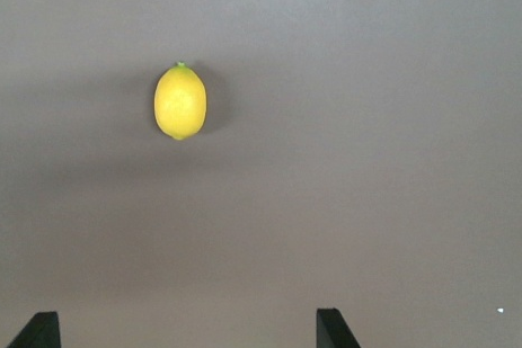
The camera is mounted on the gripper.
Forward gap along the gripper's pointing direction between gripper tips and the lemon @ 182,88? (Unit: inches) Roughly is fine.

Approx. 14in.

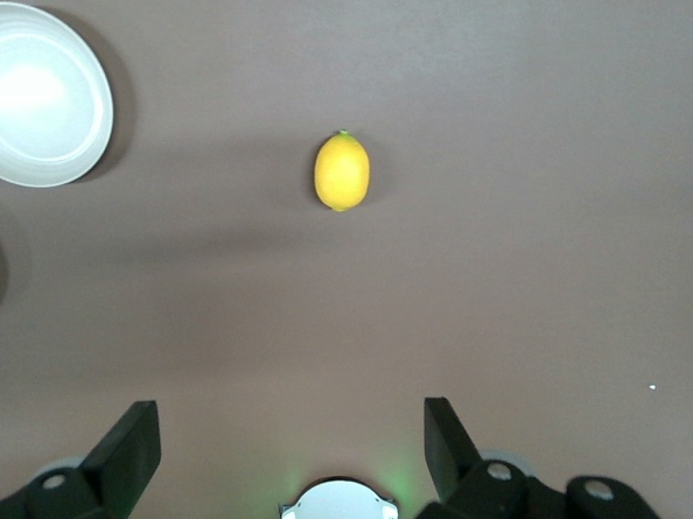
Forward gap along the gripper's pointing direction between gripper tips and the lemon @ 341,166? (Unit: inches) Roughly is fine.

Approx. 13in.

